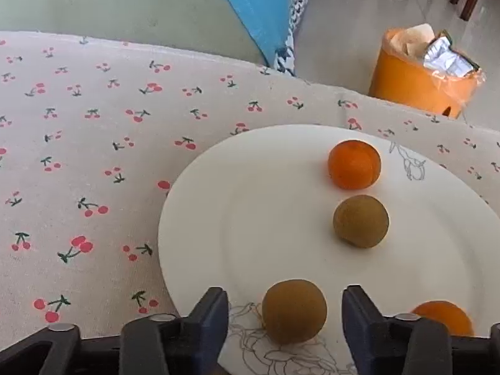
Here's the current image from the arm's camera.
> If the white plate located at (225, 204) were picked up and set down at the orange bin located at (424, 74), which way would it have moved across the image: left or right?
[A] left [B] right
[B] right
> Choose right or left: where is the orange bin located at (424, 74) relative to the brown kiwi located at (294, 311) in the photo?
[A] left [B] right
[B] right
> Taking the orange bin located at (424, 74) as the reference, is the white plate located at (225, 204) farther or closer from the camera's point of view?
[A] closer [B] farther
[A] closer
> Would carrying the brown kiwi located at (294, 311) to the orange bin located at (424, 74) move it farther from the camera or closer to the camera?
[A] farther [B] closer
[A] farther
